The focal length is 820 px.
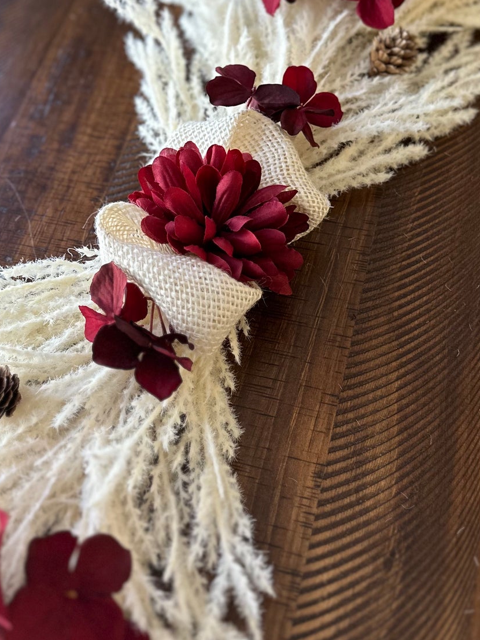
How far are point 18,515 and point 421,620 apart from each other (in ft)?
0.80

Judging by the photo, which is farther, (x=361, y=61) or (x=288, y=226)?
(x=361, y=61)

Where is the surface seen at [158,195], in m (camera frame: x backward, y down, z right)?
(-0.54, -0.08, -0.05)

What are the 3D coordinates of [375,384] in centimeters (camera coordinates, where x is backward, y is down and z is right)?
(-56, 4, 9)

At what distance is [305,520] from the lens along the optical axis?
1.67 feet

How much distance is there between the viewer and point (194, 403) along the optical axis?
1.78ft

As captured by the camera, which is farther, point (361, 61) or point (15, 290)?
point (361, 61)

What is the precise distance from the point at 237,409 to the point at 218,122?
211 mm

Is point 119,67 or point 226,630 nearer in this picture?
point 226,630

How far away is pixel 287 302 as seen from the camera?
23.4 inches

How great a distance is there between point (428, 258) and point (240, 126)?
17cm

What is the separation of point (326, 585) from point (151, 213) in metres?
0.26

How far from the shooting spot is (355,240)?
2.05 ft

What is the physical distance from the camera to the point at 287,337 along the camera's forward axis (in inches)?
22.7

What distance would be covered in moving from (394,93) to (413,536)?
361mm

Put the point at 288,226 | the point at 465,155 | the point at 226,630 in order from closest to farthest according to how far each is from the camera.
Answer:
the point at 226,630 < the point at 288,226 < the point at 465,155

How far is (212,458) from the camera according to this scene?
520 mm

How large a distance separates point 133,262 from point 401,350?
7.7 inches

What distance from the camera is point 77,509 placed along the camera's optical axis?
504mm

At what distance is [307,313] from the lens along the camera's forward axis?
0.59 m

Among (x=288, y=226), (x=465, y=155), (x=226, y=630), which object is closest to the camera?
(x=226, y=630)

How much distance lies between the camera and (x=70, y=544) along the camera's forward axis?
46 cm

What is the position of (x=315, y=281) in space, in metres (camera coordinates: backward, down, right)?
(-0.60, -0.03, 0.06)
